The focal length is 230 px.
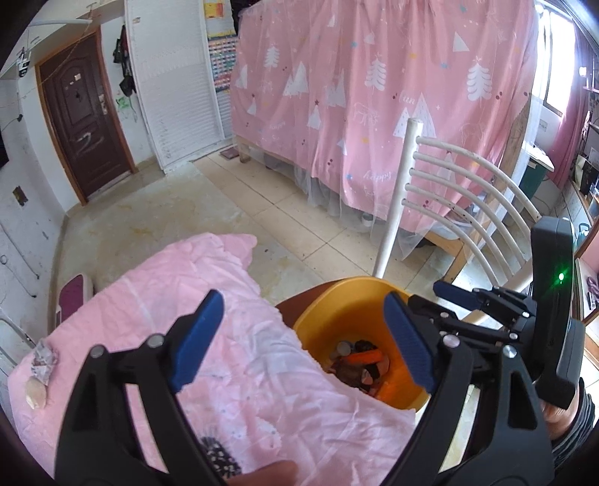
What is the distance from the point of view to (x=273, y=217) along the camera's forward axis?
148.0 cm

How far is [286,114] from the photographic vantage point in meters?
1.342

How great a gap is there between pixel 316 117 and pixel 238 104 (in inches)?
32.09

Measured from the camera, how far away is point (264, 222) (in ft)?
4.763

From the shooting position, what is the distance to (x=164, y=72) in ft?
4.761

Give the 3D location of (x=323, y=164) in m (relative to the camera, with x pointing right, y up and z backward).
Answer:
(0.117, 0.404, -1.259)

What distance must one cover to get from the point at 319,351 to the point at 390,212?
34.5 centimetres

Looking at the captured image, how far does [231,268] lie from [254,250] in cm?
105.2

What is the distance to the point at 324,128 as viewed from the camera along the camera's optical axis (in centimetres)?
117.8

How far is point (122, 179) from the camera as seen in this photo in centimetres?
213.2

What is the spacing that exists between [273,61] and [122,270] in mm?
1727

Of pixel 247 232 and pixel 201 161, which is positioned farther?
pixel 201 161

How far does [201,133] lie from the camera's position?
2.132 metres

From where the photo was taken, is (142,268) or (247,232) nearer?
(142,268)

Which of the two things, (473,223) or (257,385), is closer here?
(257,385)

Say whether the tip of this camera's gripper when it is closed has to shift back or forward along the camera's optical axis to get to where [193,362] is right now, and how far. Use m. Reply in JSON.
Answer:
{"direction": "back", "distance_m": 0.059}

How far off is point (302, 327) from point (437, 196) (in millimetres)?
352

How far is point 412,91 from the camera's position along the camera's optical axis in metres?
0.785

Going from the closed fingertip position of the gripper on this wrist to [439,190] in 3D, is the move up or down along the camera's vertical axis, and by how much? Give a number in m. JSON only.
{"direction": "up", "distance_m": 0.227}

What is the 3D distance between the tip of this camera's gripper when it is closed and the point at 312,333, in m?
0.282

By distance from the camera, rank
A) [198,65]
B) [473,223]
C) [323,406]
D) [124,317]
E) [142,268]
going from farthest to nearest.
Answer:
[198,65], [473,223], [142,268], [124,317], [323,406]

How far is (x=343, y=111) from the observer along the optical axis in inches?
41.52

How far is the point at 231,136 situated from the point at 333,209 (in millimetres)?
1736

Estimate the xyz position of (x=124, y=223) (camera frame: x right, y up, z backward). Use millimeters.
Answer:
(-1532, 106, -1542)

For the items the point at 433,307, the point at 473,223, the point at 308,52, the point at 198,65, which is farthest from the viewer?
the point at 198,65

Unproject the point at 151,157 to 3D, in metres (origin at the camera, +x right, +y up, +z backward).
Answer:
(-1.897, 0.988, -2.326)

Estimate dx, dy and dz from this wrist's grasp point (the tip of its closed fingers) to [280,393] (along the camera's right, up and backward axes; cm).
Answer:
(-1.8, -9.4, -2.5)
